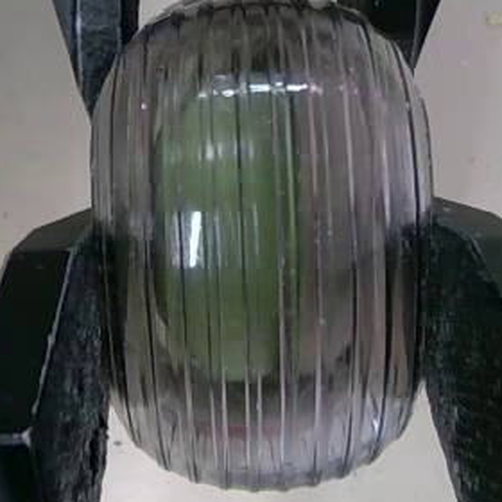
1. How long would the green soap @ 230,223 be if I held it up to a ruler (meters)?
Around 0.034 m
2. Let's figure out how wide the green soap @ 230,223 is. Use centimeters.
Around 1.6 cm
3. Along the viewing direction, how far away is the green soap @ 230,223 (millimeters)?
Around 81 mm
